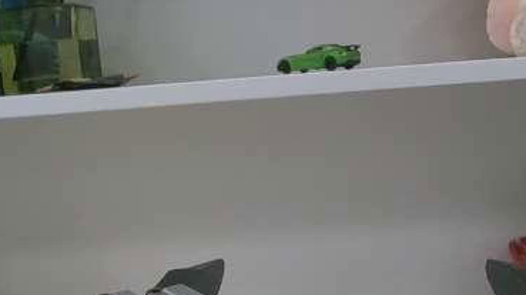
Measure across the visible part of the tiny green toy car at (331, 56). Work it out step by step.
True span ≈ 7.6 cm
Edge pixels: (281, 60), (360, 55)
Span in the image = sqrt((360 - 281)^2 + (60 - 55)^2) = 79 px
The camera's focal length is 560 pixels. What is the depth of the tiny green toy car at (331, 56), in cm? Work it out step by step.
Distance from the camera = focal length * true span / span in the image = 560 * 7.6 / 79 = 53.9 cm
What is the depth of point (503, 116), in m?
0.71
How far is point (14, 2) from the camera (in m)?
0.61
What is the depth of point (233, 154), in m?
0.72
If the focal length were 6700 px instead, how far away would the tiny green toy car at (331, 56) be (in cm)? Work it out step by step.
Distance from the camera = focal length * true span / span in the image = 6700 * 7.6 / 79 = 644.6 cm
